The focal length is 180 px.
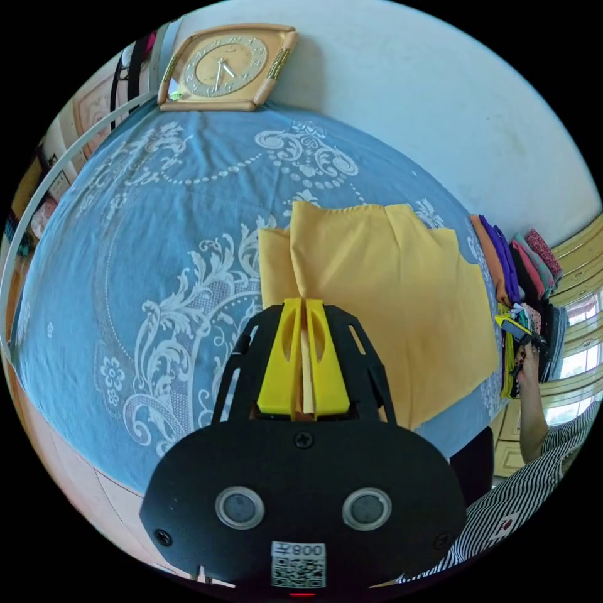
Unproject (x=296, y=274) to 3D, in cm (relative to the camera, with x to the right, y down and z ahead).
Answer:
(-1.2, -6.6, 35.3)

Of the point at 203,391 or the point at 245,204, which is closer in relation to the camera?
the point at 203,391

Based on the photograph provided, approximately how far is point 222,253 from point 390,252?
43.4cm

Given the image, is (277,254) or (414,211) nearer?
(277,254)

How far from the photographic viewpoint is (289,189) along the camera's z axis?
1.436 ft

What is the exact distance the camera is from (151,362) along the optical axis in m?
0.247

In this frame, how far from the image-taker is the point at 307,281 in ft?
1.195

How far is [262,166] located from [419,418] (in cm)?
88.7

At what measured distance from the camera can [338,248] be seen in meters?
0.411

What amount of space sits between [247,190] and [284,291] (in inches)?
12.10

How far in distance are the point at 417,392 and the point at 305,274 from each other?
0.439 meters

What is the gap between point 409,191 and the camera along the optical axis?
0.656m

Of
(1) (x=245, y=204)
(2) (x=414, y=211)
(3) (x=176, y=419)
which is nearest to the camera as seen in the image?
(3) (x=176, y=419)

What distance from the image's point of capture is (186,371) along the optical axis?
0.876 feet

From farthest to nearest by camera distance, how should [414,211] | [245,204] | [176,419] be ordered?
[414,211]
[245,204]
[176,419]

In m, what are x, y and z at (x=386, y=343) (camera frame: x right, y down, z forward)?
(0.203, 0.086, 0.395)

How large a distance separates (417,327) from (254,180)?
615 mm

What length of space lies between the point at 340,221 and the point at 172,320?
0.456 metres

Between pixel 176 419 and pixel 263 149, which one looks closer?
pixel 176 419

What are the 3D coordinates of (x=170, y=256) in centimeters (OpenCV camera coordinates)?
(-28.0, -10.8, 30.3)

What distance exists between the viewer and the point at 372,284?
16.36 inches

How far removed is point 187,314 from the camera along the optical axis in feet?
0.959

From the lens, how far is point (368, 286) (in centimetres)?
41.1
